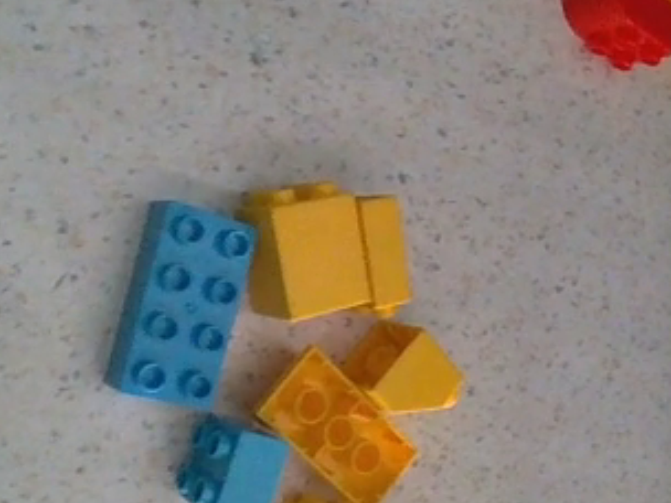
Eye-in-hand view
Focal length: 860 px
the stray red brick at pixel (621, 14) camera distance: 357 mm
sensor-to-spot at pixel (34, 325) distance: 280 mm
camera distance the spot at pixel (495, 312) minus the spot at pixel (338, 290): 73 mm
